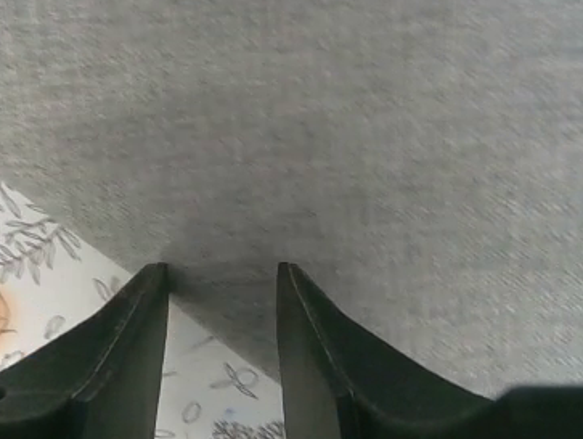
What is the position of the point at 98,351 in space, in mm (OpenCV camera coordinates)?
(-28, 19, 90)

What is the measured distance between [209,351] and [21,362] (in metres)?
0.084

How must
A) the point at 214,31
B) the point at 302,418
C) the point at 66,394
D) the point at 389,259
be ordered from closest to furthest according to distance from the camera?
the point at 66,394 → the point at 302,418 → the point at 214,31 → the point at 389,259

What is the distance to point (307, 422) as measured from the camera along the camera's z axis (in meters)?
0.094

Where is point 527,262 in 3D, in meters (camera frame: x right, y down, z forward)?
(0.055, 0.010, 0.154)

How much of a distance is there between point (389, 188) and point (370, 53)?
0.102 feet

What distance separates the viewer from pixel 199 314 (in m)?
0.162

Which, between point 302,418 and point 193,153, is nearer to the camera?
point 302,418

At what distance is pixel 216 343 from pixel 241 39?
79mm

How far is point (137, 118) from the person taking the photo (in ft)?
0.464

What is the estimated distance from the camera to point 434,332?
161 mm

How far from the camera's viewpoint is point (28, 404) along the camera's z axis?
6.7 cm

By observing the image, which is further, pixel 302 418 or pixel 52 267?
pixel 52 267

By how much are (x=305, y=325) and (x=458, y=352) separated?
0.071 metres

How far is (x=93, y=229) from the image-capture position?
152mm

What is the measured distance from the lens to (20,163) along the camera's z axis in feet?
0.479

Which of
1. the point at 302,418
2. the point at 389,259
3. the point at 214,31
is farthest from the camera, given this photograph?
the point at 389,259

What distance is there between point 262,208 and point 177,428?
0.238ft

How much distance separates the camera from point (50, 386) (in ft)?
0.250

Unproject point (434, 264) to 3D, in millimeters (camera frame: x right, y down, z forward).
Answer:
(34, 11, 155)

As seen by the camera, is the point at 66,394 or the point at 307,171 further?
the point at 307,171

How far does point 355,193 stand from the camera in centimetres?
14.8

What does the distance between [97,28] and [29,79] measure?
2.0 centimetres
